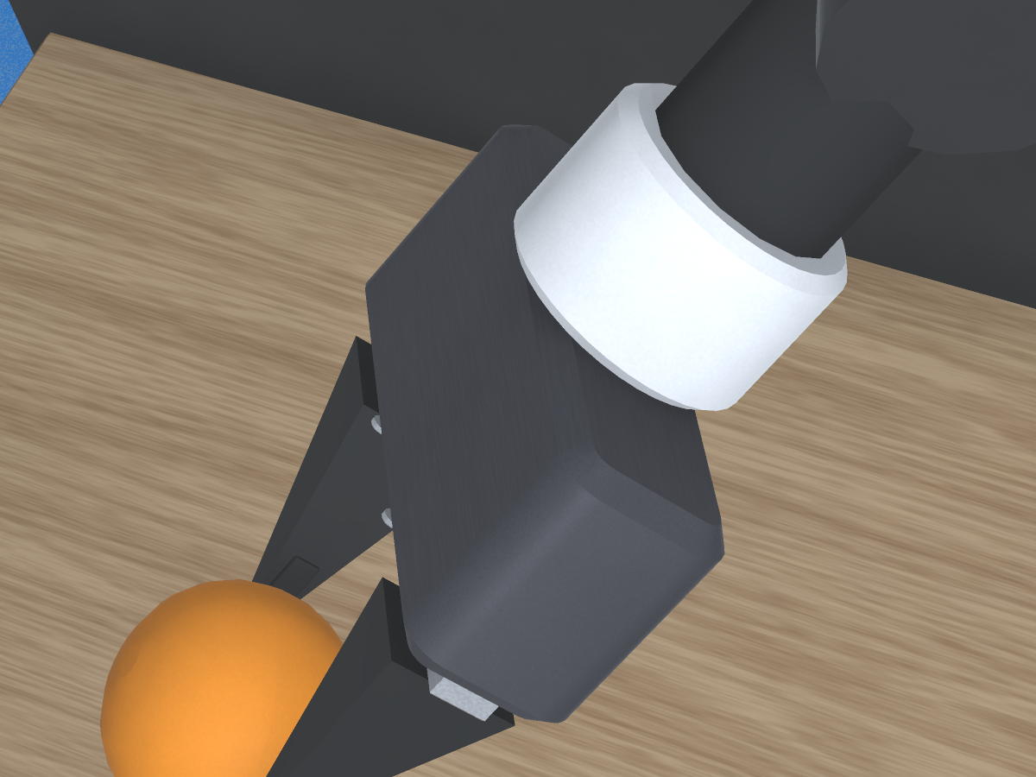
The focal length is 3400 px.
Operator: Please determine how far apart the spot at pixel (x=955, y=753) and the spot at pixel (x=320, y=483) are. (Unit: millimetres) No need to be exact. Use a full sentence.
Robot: The straight-line distance between the spot at pixel (x=955, y=753) and the spot at pixel (x=320, y=483) is 200 mm.
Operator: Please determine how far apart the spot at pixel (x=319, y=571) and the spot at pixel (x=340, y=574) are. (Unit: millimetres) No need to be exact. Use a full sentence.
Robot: The straight-line distance between the spot at pixel (x=319, y=571) and the spot at pixel (x=340, y=574) is 151 mm.
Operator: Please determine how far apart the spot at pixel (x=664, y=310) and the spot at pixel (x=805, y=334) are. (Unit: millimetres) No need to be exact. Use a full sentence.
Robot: The straight-line distance between the spot at pixel (x=664, y=310) and the spot at pixel (x=805, y=334) is 279 mm.
